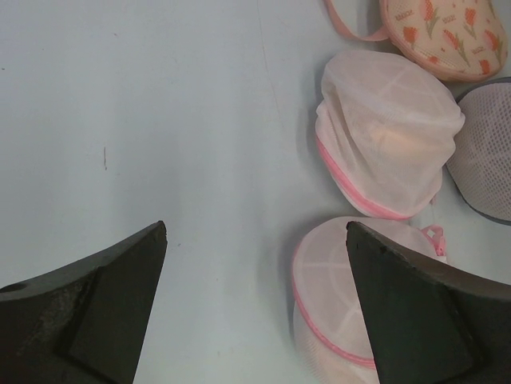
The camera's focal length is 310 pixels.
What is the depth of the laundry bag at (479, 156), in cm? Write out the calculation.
True size ≈ 14.7 cm
Edges: (479, 85), (479, 212)
Size in the image = 212 − 85 = 127 px
Distance = focal length × true size ÷ size in the image = 310 × 14.7 ÷ 127 = 35.9 cm
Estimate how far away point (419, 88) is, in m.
0.32
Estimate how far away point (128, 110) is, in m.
0.34
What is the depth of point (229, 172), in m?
0.36
